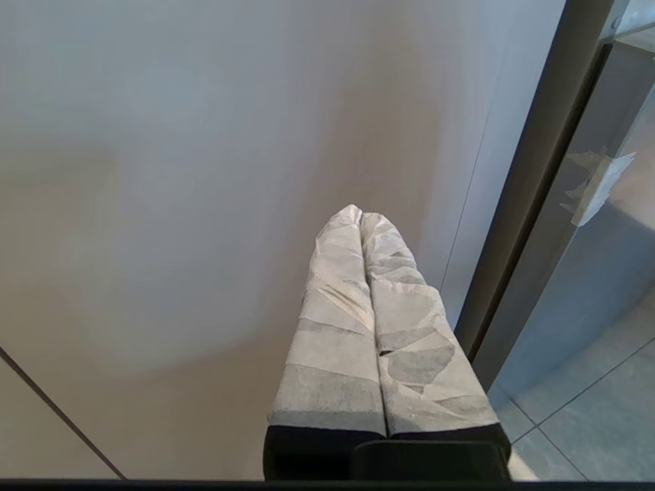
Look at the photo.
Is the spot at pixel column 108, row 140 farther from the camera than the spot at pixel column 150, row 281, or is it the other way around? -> spot at pixel column 150, row 281
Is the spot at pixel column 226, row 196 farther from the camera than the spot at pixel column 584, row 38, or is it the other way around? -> spot at pixel column 584, row 38
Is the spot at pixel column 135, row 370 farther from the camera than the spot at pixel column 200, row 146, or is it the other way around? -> spot at pixel column 135, row 370
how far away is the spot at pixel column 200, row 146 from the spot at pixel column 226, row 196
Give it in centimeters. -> 4.8
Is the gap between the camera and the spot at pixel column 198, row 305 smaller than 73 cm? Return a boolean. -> True
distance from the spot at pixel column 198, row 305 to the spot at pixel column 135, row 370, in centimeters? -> 9.0
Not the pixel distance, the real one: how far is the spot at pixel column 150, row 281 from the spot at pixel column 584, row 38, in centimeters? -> 47.5
